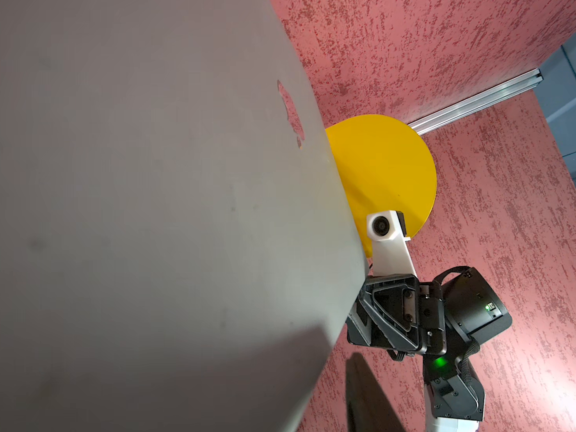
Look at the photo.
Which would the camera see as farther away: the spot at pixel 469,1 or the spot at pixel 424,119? spot at pixel 424,119
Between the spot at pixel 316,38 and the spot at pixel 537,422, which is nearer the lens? spot at pixel 316,38
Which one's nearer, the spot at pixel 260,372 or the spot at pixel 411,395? spot at pixel 260,372
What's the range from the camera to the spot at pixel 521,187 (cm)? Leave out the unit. 65.2
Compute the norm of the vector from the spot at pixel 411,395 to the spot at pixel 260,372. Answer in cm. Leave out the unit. 88.4
